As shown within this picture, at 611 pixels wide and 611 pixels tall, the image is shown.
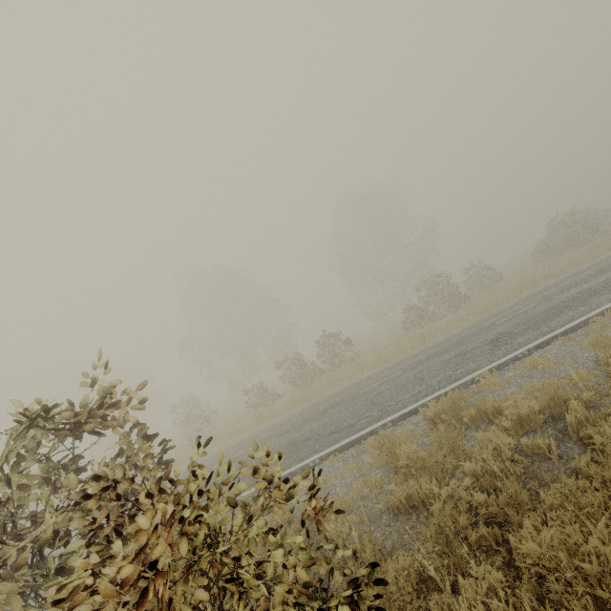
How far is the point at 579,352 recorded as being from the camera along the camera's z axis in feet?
21.2

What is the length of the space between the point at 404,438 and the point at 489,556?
2074 millimetres

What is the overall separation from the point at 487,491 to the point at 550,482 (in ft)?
2.36

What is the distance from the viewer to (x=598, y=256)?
1708cm

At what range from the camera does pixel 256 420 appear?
16.7m

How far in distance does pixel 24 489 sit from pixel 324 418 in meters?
7.84

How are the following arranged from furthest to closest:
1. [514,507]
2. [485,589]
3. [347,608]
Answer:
[514,507], [485,589], [347,608]

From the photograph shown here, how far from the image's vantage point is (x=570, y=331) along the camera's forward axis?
7.71m

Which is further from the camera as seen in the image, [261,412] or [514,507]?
[261,412]

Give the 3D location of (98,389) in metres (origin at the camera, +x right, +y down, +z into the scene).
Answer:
(-2.49, 1.02, 3.67)

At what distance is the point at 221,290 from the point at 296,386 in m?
19.6

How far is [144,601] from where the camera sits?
1.15 m

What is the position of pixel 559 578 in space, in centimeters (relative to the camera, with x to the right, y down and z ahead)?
(208, 223, 250)

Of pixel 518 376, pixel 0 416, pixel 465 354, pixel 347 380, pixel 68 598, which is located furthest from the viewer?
pixel 0 416

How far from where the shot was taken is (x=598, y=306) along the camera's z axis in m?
8.24

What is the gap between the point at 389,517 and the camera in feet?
14.0

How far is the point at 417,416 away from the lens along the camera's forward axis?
7.16 meters

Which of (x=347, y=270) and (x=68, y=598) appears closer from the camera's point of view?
(x=68, y=598)

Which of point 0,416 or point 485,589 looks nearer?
point 485,589

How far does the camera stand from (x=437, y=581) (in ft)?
10.6
